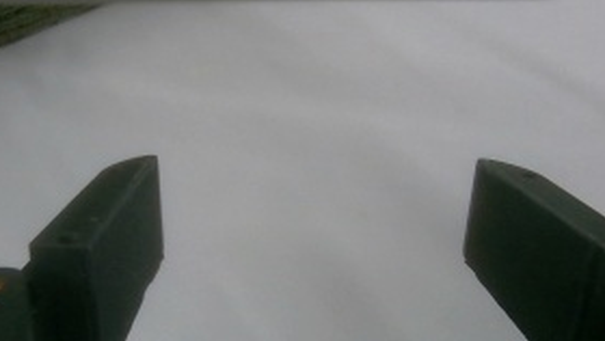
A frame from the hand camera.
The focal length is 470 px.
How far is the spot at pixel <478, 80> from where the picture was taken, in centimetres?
about 30.6 cm
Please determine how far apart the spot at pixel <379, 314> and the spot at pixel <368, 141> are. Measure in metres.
about 0.101 m
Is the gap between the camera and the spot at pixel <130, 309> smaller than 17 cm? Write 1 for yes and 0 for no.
1
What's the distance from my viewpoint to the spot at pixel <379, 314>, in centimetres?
about 21.2 cm
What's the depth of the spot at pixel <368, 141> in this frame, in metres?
about 0.274 m
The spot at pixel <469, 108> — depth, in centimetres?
about 29.0 cm
